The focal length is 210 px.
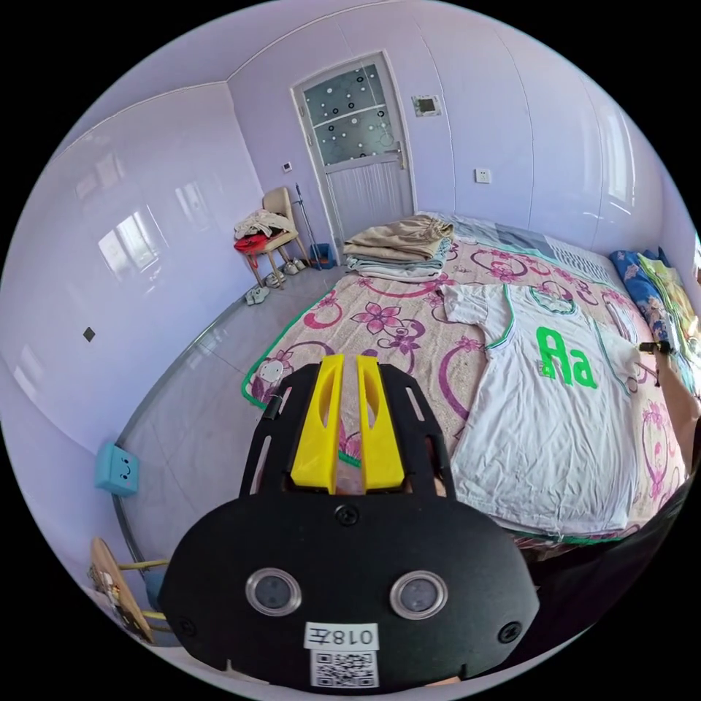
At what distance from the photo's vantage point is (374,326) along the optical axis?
0.759 meters

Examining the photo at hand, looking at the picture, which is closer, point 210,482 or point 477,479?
point 477,479

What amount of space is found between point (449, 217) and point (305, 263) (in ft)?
8.156

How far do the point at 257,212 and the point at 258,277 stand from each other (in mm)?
1083

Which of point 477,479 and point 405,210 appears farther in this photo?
point 405,210

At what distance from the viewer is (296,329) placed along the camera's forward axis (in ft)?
2.664

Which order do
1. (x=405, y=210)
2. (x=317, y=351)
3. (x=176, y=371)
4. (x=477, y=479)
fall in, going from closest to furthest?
(x=477, y=479)
(x=317, y=351)
(x=405, y=210)
(x=176, y=371)

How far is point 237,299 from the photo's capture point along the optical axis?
304.5 cm

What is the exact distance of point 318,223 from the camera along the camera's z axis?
2.616 meters

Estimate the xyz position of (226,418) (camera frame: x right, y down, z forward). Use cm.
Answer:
(-120.7, 58.2, 169.5)

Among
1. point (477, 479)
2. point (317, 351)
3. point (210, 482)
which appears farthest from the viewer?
point (210, 482)

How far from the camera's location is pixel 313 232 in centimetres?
279.0

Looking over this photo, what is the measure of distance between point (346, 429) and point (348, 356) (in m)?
0.237

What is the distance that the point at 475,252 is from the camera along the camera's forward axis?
106.2cm

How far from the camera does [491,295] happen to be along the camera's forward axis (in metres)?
0.773

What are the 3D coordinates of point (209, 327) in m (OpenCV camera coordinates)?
(-2.283, -0.480, 2.791)

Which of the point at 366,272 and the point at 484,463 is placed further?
the point at 366,272

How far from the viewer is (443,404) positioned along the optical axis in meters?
0.512

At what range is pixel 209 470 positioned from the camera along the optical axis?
1.370 meters

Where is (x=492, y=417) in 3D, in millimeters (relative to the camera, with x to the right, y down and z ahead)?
(361, 154, 448)

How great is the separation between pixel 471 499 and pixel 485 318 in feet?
2.055

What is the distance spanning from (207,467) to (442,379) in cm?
198.8

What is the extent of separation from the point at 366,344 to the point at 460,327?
351 millimetres
